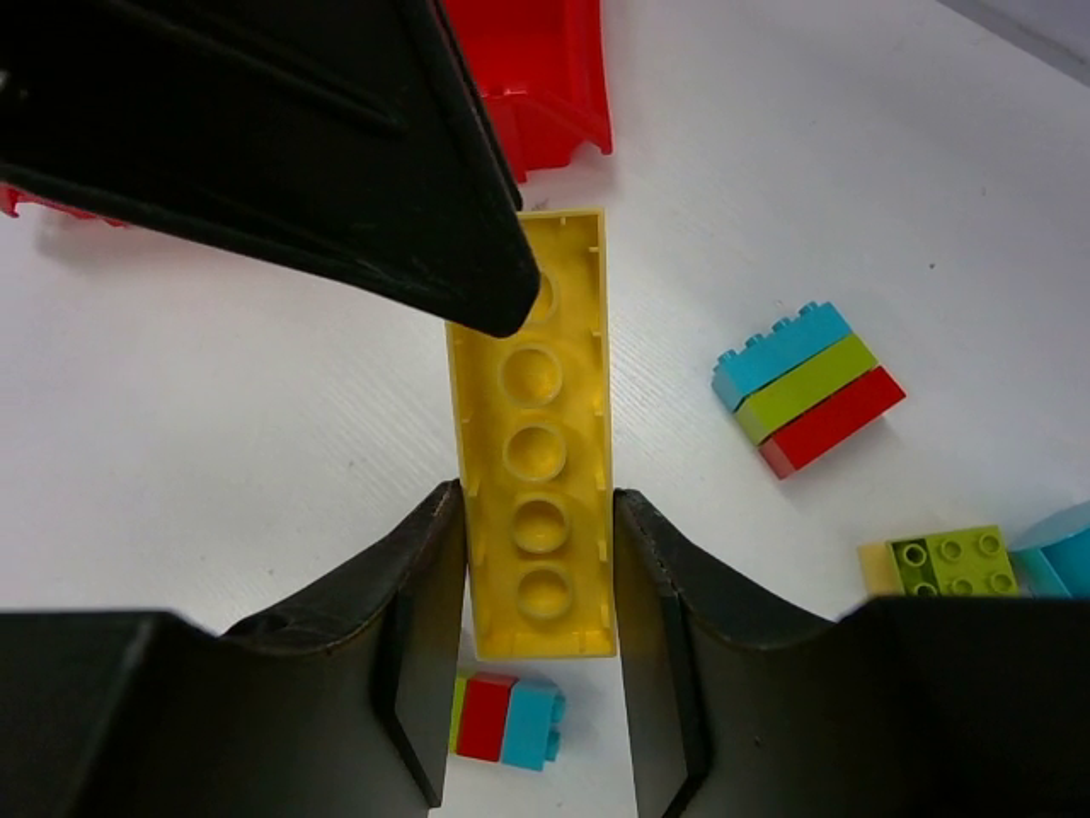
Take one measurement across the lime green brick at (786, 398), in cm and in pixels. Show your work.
Actual size ~ 6.8 cm
Endpoints: (743, 427), (865, 346)
Size in the image = sqrt((865 - 743)**2 + (427 - 346)**2) = 146 px
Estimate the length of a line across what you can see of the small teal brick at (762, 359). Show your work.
Actual size ~ 6.9 cm
Endpoints: (715, 391), (837, 310)
Size in the image = sqrt((837 - 715)**2 + (391 - 310)**2) = 146 px
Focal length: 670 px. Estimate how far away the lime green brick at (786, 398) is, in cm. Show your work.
Distance = focal length * actual size / size in the image = 670 * 6.8 / 146 = 31.2 cm
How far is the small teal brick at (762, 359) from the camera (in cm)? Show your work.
Distance = focal length * actual size / size in the image = 670 * 6.9 / 146 = 31.7 cm
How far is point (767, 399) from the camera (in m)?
0.31
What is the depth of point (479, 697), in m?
0.29
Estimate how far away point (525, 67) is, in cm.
40.7
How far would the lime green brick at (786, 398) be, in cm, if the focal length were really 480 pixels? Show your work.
Distance = focal length * actual size / size in the image = 480 * 6.8 / 146 = 22.4 cm
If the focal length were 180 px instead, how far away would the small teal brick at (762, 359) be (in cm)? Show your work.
Distance = focal length * actual size / size in the image = 180 * 6.9 / 146 = 8.5 cm
